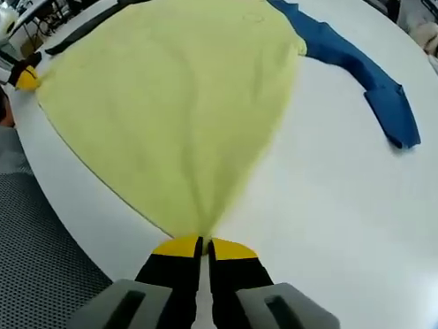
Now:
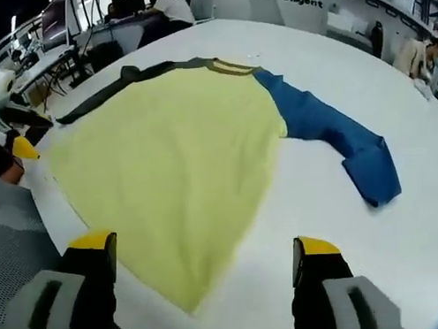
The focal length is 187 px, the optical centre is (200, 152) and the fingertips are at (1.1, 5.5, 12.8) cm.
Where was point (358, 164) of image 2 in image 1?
[381, 100]
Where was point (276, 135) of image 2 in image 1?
[295, 51]
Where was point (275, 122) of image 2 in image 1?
[293, 40]
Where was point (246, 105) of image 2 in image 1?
[260, 24]
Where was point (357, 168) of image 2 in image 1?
[379, 103]
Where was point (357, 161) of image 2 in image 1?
[379, 96]
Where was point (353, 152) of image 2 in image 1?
[375, 85]
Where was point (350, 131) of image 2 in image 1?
[370, 66]
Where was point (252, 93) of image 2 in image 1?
[266, 14]
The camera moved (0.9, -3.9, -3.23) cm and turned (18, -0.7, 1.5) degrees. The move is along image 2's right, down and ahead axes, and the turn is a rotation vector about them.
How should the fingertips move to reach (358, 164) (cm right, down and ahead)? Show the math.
Same point in image 1: (381, 100)
Lens distortion: too large to triangulate
Depth by eye ≈ 18.7 cm
Right of the camera ≈ 21.8 cm
Down from the camera ≈ 1.6 cm
Offset = (right, down, depth) - fingertips = (21.8, 1.6, 18.7) - (1.1, 5.5, 12.8) = (20.7, -3.9, 5.9) cm
If I closed now, would that point be between the fingertips? no
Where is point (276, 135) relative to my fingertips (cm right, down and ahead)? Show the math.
Same point in image 1: (295, 51)
Lens distortion: too large to triangulate
Depth by eye ≈ 23.7 cm
Right of the camera ≈ 10.4 cm
Down from the camera ≈ -2.3 cm
Offset = (right, down, depth) - fingertips = (10.4, -2.3, 23.7) - (1.1, 5.5, 12.8) = (9.3, -7.8, 10.9) cm
If I closed now, would that point be between the fingertips? no
